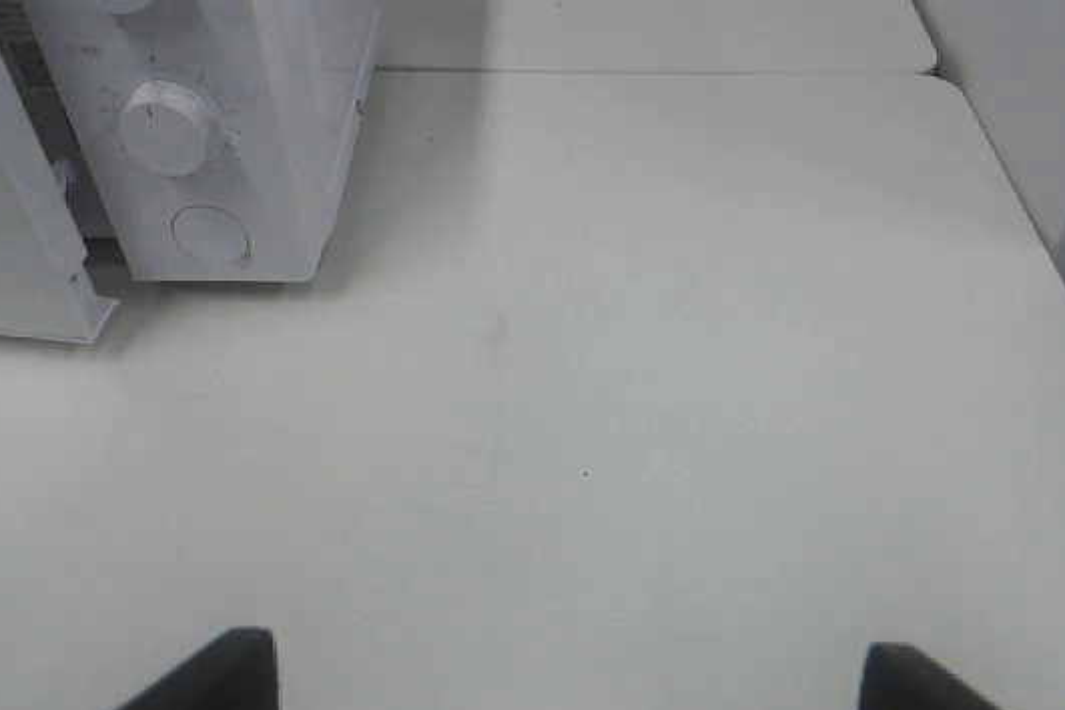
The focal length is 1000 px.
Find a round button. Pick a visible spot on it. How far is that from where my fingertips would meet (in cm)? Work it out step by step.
Where the fingertips would meet: pixel (580, 705), depth ≈ 12.0 cm
Round button: pixel (169, 129), depth ≈ 42.6 cm
Forward = object depth - fingertip depth = 42.6 - 12.0 = 30.6 cm
Right of the fingertips ≈ -17.2 cm
Down from the fingertips ≈ -16.4 cm
Straight-line distance = √(forward² + right² + down²) = √(30.6² + (-17.2)² + (-16.4)²) = 38.7 cm
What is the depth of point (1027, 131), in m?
0.59
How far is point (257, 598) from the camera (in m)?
0.40
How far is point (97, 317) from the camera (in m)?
0.48
